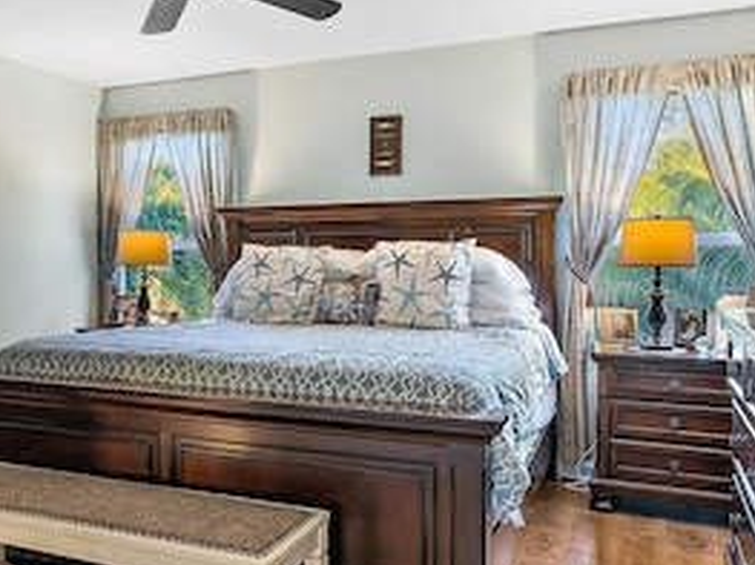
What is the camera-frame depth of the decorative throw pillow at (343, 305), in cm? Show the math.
Edge pixels: (316, 302), (378, 302)
Real size across the line of sight ~ 32.6 cm
Size in pixels = 378 - 316 = 62 px
Focal length ~ 740 px
Depth = focal length * real size / size in pixels = 740 * 32.6 / 62 = 389.1 cm
